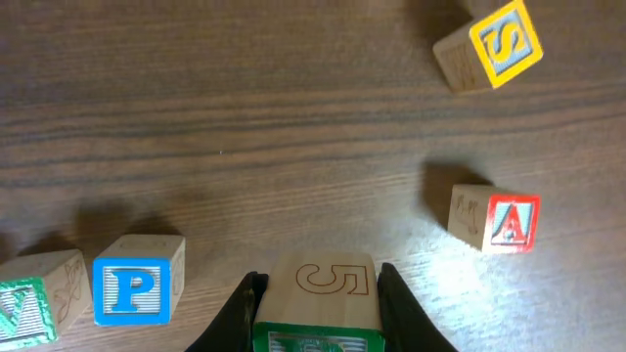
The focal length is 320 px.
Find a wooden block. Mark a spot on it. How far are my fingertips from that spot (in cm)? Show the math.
Where the fingertips would meet: at (310, 289), depth: about 9.5 cm
Wooden block: at (325, 282), depth: about 8.5 cm
Forward = object depth - fingertip depth = 8.5 - 9.5 = -1.0 cm
Right of the fingertips: about 0.4 cm
Down from the fingertips: about -0.6 cm
Straight-line distance = sqrt(forward^2 + right^2 + down^2) = sqrt((-1.0)^2 + 0.4^2 + (-0.6)^2) = 1.2 cm
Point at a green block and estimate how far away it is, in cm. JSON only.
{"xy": [27, 308], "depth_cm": 12.7}
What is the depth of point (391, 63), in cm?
16.9
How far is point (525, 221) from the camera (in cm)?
16.2
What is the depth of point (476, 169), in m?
0.187
